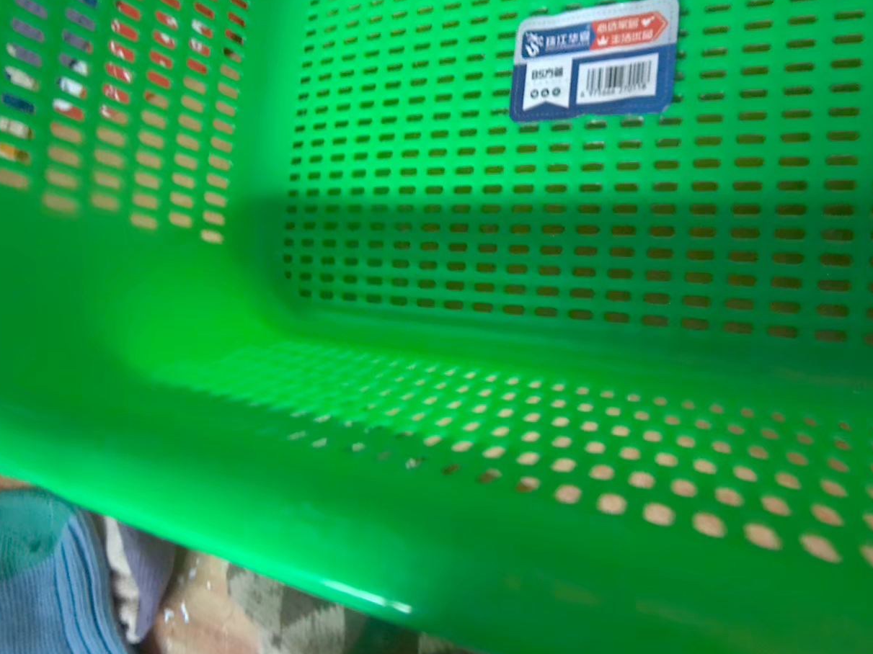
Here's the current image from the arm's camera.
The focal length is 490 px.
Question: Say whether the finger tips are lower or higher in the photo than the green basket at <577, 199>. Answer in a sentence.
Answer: In the photo, the finger tips appear lower than the green basket at <577, 199>.

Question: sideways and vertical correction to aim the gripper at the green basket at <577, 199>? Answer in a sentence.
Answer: For a straight-on approach to the green basket at <577, 199>, shift the end effector 2.2 cm right and 4.9 cm up.

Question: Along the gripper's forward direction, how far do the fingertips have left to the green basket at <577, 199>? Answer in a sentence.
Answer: The approach-axis offset between the TCP and the green basket at <577, 199> is 10.1 cm.

